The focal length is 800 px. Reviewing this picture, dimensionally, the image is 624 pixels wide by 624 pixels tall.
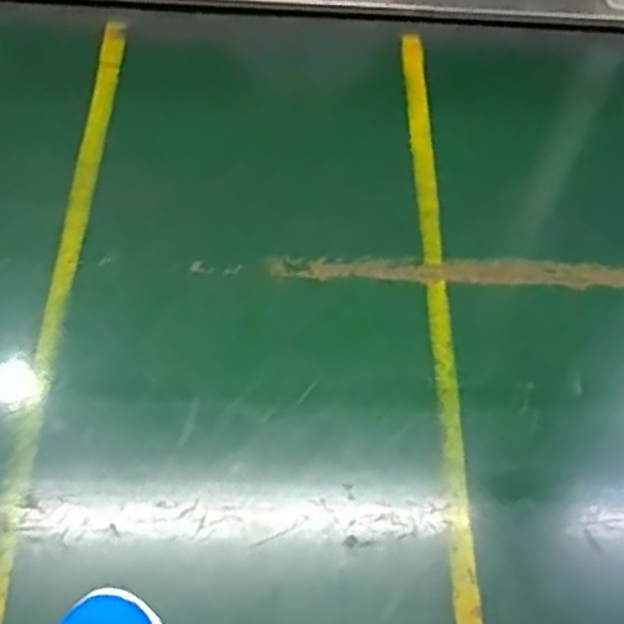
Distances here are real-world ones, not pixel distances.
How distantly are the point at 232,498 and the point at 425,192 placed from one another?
0.375 m

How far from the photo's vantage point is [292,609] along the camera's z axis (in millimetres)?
580

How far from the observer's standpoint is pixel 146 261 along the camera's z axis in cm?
75.6

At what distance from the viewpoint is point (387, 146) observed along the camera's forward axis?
1.160 m

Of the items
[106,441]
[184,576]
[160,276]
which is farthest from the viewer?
[160,276]

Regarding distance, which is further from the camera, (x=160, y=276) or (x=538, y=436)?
(x=160, y=276)

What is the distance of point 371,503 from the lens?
0.638 meters

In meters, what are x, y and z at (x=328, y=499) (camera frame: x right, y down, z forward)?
(0.013, 0.151, 0.637)

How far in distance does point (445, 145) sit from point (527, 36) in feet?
0.558

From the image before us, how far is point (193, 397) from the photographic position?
68.4 centimetres

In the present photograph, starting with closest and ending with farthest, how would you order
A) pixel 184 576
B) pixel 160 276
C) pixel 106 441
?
pixel 184 576 → pixel 106 441 → pixel 160 276

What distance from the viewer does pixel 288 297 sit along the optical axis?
0.740 m

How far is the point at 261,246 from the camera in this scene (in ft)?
2.589

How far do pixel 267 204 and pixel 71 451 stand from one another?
1.121ft

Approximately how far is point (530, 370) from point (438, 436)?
4.33 inches

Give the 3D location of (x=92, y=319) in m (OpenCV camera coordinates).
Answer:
(-0.197, 0.007, 0.717)

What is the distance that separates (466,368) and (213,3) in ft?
1.812

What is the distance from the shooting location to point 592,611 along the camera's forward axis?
0.597 metres

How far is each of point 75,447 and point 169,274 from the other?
7.29 inches

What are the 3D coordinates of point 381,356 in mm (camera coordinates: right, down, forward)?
(62, 40, 705)

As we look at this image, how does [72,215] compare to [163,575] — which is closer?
[163,575]

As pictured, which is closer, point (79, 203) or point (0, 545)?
point (0, 545)

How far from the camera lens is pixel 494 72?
1.033 m
